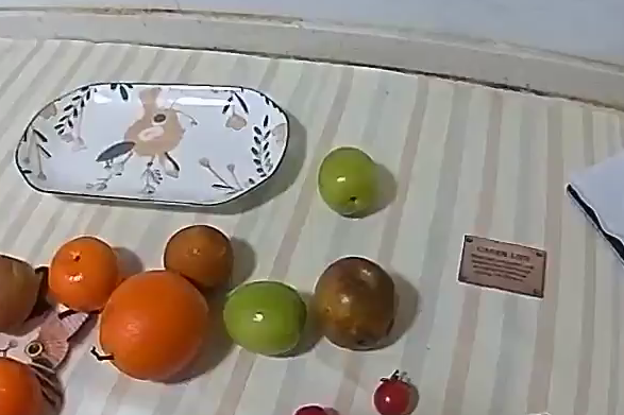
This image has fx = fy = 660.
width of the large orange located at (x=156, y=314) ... 2.9 inches
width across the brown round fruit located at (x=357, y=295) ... 2.3 inches
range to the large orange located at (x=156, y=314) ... 18.1 inches
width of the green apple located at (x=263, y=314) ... 2.4 inches
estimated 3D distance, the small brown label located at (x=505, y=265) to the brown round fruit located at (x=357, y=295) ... 5.9 inches
